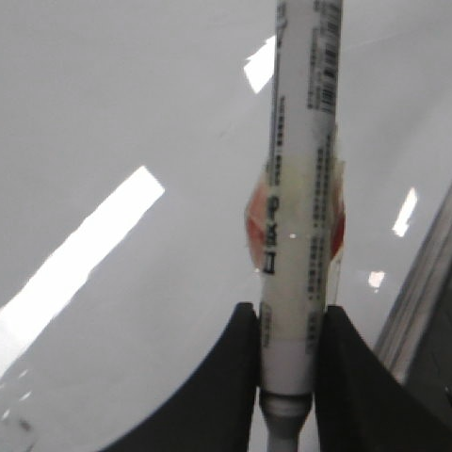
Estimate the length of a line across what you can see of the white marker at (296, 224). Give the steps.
True size ≈ 1.5 cm
Edges: (265, 223), (330, 227)
Size in the image = √((330 − 265)² + (227 − 223)²) = 65 px
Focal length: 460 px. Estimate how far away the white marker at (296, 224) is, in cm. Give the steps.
Distance from the camera = focal length × true size ÷ size in the image = 460 × 1.5 ÷ 65 = 10.6 cm
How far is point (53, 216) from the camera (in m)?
0.218
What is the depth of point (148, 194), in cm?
23.6
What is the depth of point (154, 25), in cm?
31.0
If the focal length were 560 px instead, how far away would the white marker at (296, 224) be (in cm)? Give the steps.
Distance from the camera = focal length × true size ÷ size in the image = 560 × 1.5 ÷ 65 = 12.9 cm
